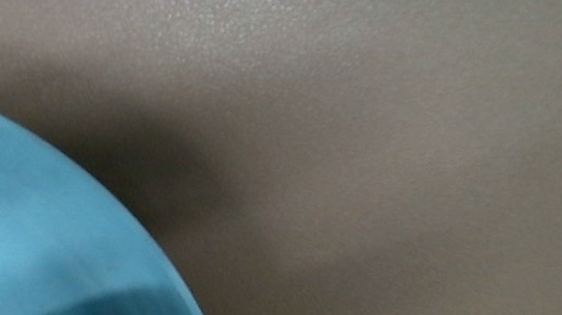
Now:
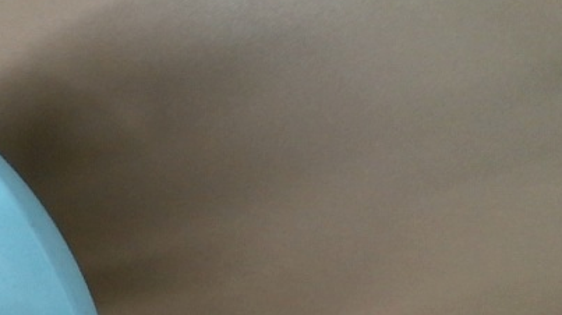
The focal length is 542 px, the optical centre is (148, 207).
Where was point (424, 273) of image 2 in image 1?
out of view
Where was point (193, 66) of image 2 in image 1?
[96, 118]
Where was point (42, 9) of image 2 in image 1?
out of view
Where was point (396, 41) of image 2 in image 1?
[496, 67]
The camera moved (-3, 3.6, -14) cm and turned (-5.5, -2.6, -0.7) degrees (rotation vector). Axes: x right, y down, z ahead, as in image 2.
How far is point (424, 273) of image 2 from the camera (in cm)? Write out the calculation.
Match in image 1: out of view, so can't triangulate
Estimated depth ≈ 30.5 cm
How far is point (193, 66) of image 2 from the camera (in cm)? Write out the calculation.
Match in image 1: (96, 118)
Lens distortion: small
Without the rotation = (96, 118) rotated by (5.5, 2.6, 0.7) degrees = (121, 63)
Disparity in x = 121 - 193 = -72 px
Pixels from centre = 121 - 148 = -27 px
Depth = (focal length · move right - pixels from centre · move ahead) / disparity = (542 · (-3) - (-27) · (-14)) / (-72) = (-1626 - 378) / (-72) = -2004 / (-72) = 27.8 cm
